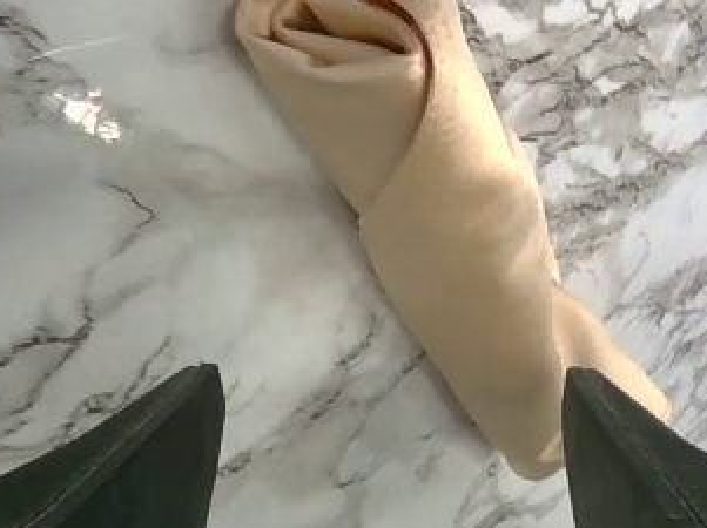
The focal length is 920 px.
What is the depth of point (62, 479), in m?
0.096
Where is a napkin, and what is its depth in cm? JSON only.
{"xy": [435, 179], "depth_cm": 21.3}
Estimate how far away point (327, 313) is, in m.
0.261
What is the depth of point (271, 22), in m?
0.188
